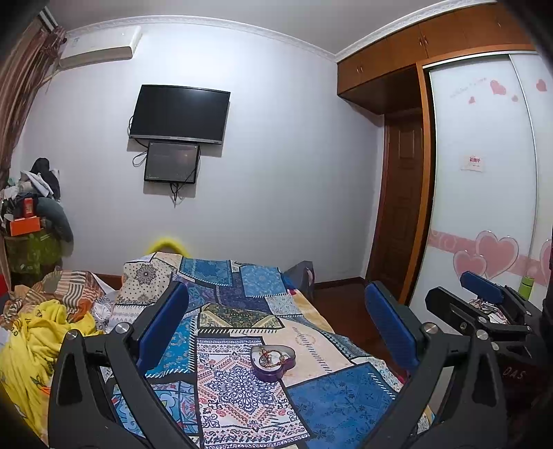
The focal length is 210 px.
point (238,114) depth from viewpoint:
5.0 ft
depth of point (150,143):
4.1 ft
point (244,146) distance from viewpoint:
5.2 ft
further back: point (246,44) or point (108,155):
Point (246,44)
farther one between point (368,192) and point (324,124):
Point (368,192)
distance from point (238,114) to point (368,192):
5.1 ft
